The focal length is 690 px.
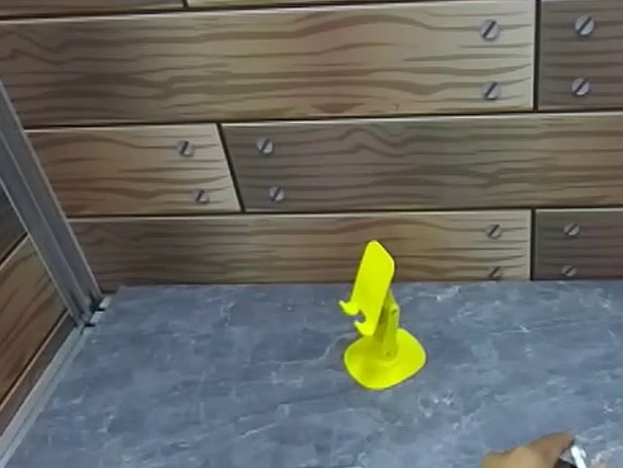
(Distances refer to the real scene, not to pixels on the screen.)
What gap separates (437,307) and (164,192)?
359 millimetres

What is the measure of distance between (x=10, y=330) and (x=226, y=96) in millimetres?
385

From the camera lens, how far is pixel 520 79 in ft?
2.28

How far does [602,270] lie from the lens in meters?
0.81

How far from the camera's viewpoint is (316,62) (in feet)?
2.41

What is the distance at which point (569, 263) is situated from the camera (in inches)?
32.32

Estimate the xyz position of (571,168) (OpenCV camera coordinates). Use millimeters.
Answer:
(290, -75, 739)

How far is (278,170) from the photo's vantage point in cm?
83.1

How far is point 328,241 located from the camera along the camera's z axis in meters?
0.88

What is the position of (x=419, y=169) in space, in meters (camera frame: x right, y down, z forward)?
(0.124, -0.075, 0.785)

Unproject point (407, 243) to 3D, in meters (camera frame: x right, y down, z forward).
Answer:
(0.121, 0.011, 0.867)

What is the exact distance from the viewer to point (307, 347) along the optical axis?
829mm

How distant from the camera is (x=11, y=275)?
2.932 ft

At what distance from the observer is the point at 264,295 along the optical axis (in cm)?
91.6
